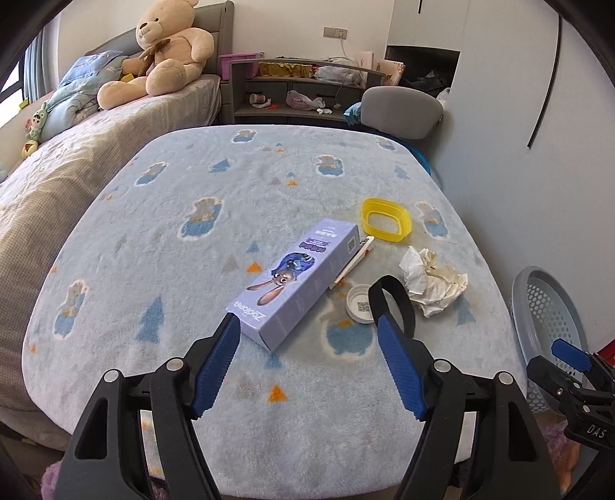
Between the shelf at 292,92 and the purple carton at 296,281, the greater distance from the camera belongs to the shelf.
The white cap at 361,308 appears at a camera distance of 22.7 cm.
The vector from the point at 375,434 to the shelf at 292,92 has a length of 145.8 cm.
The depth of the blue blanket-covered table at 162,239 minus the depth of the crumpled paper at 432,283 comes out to 4.9 cm.
